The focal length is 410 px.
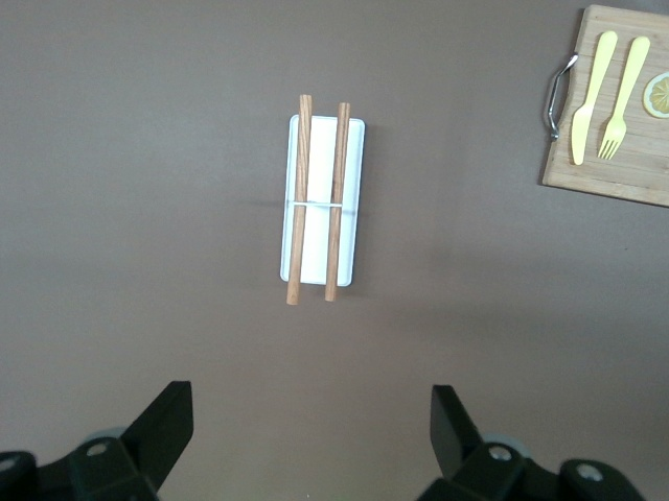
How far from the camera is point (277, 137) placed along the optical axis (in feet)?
1.902

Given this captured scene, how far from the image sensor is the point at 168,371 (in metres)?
0.633

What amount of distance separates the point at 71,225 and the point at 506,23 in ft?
2.268

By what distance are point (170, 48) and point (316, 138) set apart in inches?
9.63

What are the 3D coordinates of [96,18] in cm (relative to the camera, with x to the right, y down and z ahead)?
(-33.9, -33.4, 56.6)

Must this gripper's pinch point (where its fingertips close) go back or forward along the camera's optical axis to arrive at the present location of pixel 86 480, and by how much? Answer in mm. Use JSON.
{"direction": "back", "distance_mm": 68}

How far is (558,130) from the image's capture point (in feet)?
1.828

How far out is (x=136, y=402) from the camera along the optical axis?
642 millimetres

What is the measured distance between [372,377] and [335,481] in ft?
0.618

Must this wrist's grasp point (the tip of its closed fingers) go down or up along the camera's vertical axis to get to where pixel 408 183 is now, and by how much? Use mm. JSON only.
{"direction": "up", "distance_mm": 165}

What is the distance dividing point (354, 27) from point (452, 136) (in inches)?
7.94

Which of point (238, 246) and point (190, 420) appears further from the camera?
point (238, 246)

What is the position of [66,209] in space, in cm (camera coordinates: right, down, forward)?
(-40.8, -6.9, 60.4)

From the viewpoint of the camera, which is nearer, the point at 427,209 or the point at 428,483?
the point at 427,209

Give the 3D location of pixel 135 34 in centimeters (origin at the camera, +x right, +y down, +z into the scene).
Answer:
(-28.6, -31.1, 56.7)

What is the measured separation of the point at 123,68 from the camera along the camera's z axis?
0.573 metres

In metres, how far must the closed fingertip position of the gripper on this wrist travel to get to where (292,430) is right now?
0.526

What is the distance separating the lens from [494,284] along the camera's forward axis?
59.7cm

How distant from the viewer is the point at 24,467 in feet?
0.326

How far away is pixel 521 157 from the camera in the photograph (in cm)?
57.1

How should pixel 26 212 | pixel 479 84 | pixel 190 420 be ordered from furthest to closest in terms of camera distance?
pixel 26 212, pixel 479 84, pixel 190 420

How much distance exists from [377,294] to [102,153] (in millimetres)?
456

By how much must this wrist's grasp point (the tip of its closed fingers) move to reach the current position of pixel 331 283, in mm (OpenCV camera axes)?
(3, -27, 345)

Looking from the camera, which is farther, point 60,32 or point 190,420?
point 60,32

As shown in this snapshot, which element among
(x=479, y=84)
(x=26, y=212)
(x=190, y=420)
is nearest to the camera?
(x=190, y=420)

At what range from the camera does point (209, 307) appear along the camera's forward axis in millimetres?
618

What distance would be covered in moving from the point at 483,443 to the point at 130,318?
627 millimetres
